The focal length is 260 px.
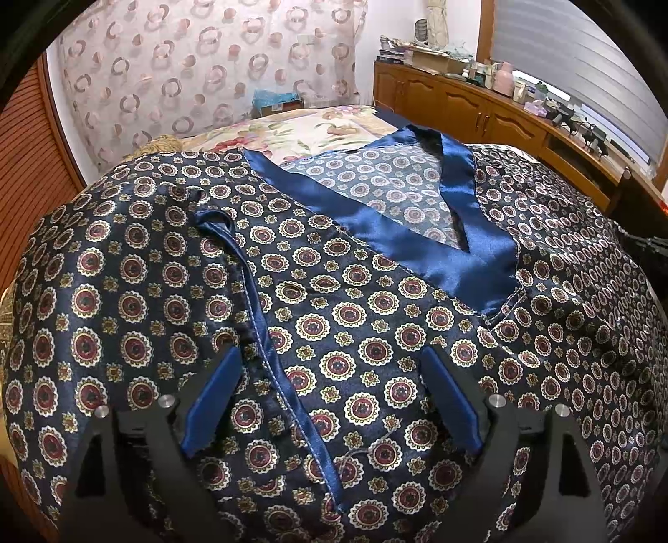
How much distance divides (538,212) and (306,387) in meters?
0.260

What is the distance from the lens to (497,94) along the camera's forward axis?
0.978 meters

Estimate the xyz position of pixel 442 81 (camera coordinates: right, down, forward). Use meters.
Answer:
(0.674, -1.188, 1.105)

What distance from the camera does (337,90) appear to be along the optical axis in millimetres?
1591

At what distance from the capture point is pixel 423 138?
262 mm

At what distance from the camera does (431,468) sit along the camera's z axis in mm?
84

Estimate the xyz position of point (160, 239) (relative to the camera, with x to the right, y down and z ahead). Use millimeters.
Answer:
(-95, -21, 120)

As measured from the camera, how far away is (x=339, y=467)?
0.087 metres

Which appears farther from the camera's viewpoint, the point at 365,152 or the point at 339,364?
the point at 365,152

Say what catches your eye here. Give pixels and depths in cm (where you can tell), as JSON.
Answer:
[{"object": "thin blue tie strap", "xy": [264, 339]}, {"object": "patterned garment", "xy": [334, 318], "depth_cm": 13.1}, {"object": "reddish slatted panel", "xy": [25, 167]}]

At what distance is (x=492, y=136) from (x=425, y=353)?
56.82 inches

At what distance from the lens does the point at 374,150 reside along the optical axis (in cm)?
23.7

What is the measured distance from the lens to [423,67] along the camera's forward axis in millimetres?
1172

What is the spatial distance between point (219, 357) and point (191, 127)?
1902 millimetres

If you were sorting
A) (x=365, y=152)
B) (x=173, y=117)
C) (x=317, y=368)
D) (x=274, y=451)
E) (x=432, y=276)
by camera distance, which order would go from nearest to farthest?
(x=274, y=451) < (x=317, y=368) < (x=432, y=276) < (x=365, y=152) < (x=173, y=117)

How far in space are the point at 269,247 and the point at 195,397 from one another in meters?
0.103

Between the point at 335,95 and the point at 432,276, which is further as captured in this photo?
the point at 335,95

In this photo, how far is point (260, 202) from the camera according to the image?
17.1cm
